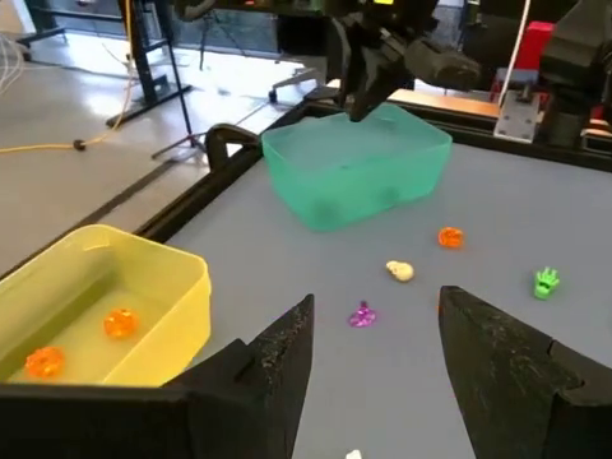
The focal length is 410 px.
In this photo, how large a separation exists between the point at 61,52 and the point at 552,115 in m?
4.447

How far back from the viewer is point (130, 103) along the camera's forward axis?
2993 mm

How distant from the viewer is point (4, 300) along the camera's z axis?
294mm

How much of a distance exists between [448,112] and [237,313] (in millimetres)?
458

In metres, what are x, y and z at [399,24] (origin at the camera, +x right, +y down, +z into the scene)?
(0.075, -0.162, 0.323)

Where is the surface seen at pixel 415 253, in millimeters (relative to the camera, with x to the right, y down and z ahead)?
(107, 23, 399)

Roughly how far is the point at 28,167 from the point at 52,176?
207 mm

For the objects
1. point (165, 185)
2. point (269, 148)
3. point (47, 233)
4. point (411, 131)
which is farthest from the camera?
point (165, 185)

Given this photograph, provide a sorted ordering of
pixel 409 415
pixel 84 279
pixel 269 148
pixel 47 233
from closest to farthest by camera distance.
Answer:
pixel 409 415 → pixel 84 279 → pixel 269 148 → pixel 47 233

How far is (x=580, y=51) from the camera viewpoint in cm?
44.9

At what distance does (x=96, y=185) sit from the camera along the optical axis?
2.155 m

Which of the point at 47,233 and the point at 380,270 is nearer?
the point at 380,270

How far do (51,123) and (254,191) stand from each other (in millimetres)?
2869

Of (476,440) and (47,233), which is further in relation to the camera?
(47,233)

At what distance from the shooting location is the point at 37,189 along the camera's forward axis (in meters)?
2.150

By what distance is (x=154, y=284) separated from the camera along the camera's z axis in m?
0.345

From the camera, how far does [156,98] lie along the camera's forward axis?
9.829ft

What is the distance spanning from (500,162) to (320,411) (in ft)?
1.334

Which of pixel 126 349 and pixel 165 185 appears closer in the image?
pixel 126 349

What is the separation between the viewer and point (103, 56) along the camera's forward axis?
373.1 cm

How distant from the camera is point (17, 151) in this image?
2487 mm

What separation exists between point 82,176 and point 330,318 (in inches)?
89.55

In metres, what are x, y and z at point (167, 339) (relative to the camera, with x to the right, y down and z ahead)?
(-0.089, 0.071, 0.270)
